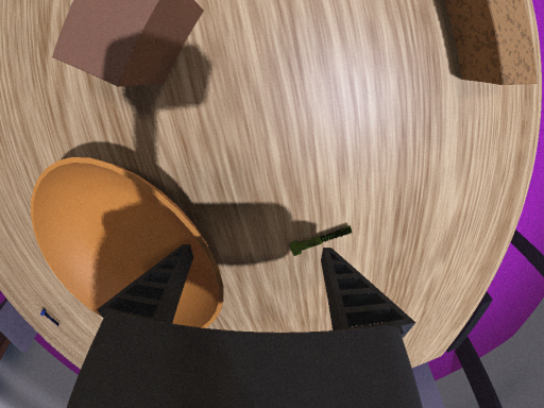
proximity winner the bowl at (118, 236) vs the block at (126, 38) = block
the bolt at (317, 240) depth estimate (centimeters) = 15.3
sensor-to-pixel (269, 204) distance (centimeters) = 14.8
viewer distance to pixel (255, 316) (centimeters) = 20.4
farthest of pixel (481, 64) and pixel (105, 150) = pixel (105, 150)
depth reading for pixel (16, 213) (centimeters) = 14.7
